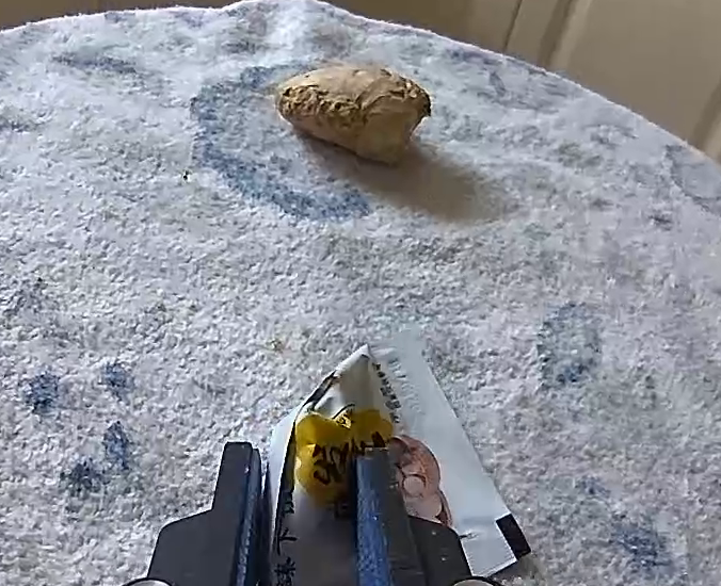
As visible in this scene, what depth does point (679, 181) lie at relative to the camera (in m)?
0.237

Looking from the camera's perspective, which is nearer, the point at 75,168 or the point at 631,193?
the point at 75,168

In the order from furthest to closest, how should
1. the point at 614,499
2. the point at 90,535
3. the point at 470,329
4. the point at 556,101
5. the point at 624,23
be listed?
the point at 624,23 → the point at 556,101 → the point at 470,329 → the point at 614,499 → the point at 90,535

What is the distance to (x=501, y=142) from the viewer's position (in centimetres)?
22.7

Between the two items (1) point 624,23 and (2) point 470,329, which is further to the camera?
(1) point 624,23

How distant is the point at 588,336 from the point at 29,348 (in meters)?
0.142

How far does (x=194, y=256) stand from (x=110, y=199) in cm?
3.2

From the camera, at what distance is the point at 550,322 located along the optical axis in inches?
6.85

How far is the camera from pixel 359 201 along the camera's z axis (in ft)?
0.623

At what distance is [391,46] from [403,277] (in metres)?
0.125

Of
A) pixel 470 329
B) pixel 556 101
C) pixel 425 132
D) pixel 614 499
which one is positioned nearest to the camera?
pixel 614 499

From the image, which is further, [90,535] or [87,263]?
[87,263]

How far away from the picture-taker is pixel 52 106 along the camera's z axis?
0.194 metres

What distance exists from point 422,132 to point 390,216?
0.150 feet

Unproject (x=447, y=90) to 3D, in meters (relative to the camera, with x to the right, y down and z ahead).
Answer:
(0.034, -0.076, 0.241)

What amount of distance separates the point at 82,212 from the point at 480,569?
13.3cm

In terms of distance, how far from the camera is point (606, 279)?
0.190m

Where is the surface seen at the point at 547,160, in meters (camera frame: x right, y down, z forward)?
(0.066, -0.046, 0.225)

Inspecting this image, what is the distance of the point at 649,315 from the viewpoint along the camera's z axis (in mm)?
184

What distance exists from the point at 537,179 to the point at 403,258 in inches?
2.59

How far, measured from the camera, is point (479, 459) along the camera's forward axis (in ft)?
0.467

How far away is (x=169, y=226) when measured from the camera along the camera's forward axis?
0.170 m

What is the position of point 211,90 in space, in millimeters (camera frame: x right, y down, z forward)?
(-49, -68, 212)
